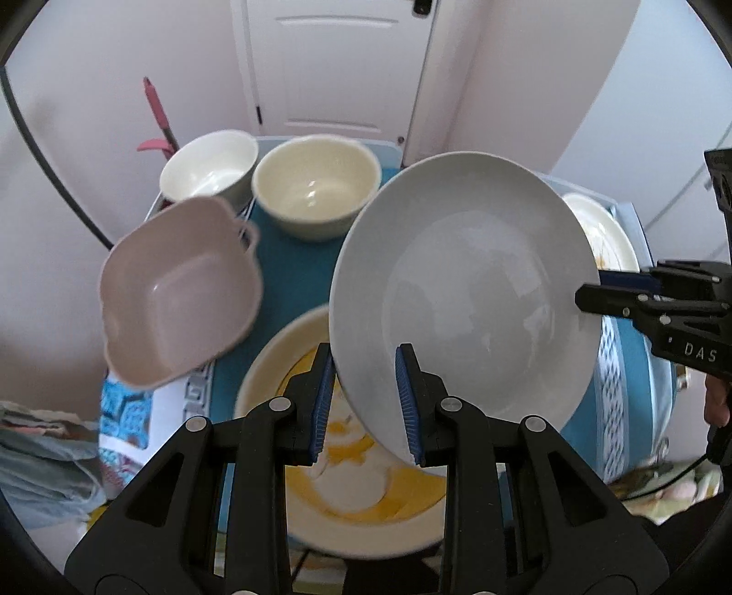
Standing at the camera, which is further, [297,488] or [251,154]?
[251,154]

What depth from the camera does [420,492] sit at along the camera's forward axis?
0.635 ft

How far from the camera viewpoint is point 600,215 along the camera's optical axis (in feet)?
1.11

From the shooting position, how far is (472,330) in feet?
0.51

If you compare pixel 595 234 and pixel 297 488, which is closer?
pixel 297 488

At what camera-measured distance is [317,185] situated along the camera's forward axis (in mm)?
301

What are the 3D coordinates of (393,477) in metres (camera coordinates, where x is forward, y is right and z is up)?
(0.198, 0.023, -0.157)

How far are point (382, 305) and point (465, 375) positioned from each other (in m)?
0.07

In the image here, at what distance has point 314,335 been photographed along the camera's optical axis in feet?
0.76

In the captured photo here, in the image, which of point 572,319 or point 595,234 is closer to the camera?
point 572,319

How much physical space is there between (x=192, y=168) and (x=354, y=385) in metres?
0.32

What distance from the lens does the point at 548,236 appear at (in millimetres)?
151

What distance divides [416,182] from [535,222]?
84 millimetres

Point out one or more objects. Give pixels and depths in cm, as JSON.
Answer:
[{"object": "white bowl", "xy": [206, 165], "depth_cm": 28.2}, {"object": "cream bowl", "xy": [316, 188], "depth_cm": 30.1}, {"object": "large plain white plate", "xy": [467, 293], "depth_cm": 15.4}, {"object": "yellow-patterned plate", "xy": [357, 517], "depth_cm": 17.8}, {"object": "pink handled dish", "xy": [179, 293], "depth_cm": 25.0}]

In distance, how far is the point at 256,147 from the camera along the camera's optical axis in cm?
27.2

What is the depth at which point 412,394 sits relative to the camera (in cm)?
8.5

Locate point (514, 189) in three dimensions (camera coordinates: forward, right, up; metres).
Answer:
(0.149, 0.093, 0.063)

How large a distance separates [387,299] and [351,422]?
129mm
